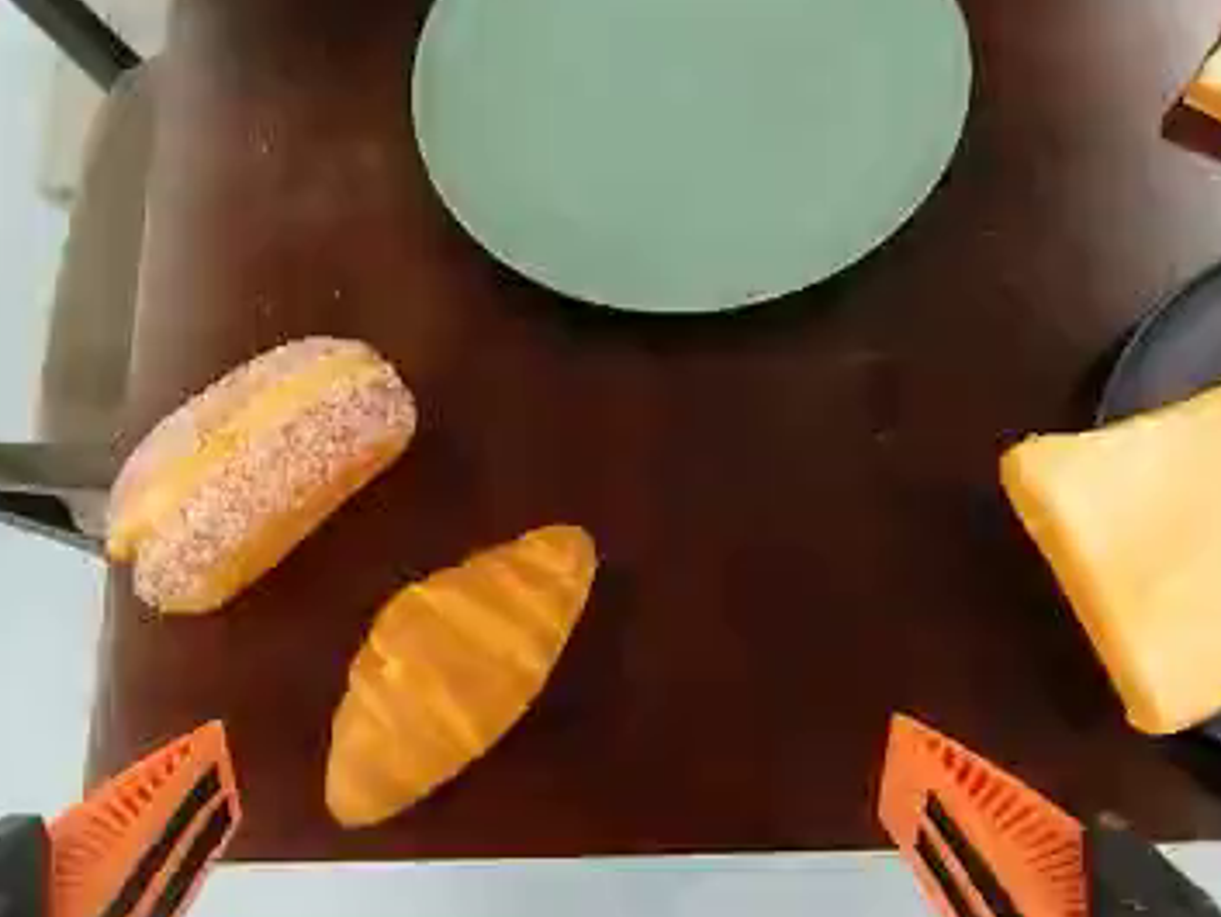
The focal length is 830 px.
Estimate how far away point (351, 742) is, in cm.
30.1
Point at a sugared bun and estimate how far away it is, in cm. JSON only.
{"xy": [261, 472], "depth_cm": 31.0}
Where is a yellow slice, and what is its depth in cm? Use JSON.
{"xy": [1198, 558], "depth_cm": 29.1}
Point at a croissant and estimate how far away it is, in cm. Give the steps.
Location: (461, 679)
Edge pixels: (325, 790), (582, 533)
Size in pixels = √((582 - 325)² + (790 - 533)²) = 363 px
Physical size ≈ 13.6 cm
Distance from the camera = focal length · physical size / size in pixels = 830 · 13.6 / 363 = 31.1 cm
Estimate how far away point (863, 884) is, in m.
0.977
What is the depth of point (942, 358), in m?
0.354
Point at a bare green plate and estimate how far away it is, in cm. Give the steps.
Location: (690, 84)
Edge pixels: (413, 84), (970, 84)
Size in pixels = 970 - 413 = 557 px
Physical size ≈ 25.4 cm
Distance from the camera = focal length · physical size / size in pixels = 830 · 25.4 / 557 = 37.8 cm
